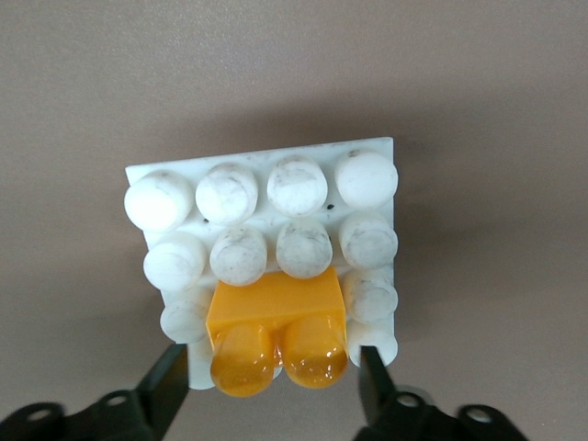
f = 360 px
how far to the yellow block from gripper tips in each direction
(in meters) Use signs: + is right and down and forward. +0.003, -0.021, -0.007
